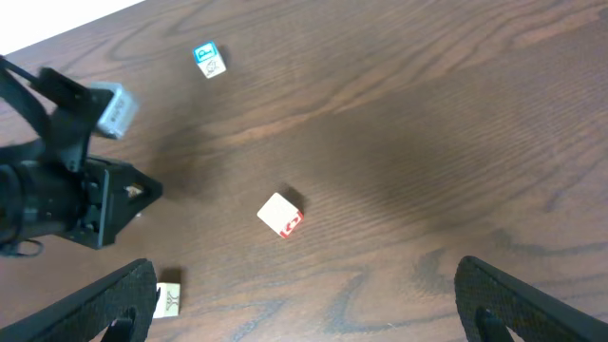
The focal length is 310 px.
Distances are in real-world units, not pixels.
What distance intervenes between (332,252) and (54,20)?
1.981 feet

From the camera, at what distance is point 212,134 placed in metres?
0.388

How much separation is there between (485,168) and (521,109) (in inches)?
3.18

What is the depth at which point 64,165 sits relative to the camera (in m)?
0.228

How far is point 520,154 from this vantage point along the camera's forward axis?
0.307 metres

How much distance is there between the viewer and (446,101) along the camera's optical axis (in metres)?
0.345

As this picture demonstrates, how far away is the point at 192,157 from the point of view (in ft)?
1.248

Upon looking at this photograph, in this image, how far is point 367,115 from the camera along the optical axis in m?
0.357

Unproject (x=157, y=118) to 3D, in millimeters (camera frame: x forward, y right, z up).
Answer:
(416, -195, 70)

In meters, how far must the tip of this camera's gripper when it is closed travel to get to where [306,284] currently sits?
0.218

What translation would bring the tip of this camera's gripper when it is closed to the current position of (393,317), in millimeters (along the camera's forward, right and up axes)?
(180, 83, -98)

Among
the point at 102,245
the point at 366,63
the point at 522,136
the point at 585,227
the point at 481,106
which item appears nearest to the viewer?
the point at 102,245

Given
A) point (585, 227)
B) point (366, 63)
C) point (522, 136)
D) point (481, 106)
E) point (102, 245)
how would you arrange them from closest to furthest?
point (102, 245)
point (585, 227)
point (522, 136)
point (481, 106)
point (366, 63)

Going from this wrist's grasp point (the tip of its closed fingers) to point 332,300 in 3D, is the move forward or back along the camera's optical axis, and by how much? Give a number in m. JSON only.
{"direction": "forward", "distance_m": 0.194}

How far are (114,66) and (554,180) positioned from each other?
587mm

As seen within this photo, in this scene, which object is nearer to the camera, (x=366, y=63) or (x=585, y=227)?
(x=585, y=227)

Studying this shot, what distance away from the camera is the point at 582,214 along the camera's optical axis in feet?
0.908

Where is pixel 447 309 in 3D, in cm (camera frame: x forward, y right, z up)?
(26.9, 12.9, -12.3)

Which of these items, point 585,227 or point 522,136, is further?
point 522,136

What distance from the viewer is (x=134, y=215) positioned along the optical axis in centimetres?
28.4

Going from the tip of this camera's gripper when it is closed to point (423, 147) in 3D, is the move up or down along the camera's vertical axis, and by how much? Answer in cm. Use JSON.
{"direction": "up", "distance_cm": 5.8}

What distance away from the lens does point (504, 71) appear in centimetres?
34.6

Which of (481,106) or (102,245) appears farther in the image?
(481,106)

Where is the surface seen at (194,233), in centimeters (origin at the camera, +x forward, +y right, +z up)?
(34.1, -11.9, -7.0)

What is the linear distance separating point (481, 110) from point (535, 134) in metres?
0.056

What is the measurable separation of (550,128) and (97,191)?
42.0 centimetres

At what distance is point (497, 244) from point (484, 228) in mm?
17
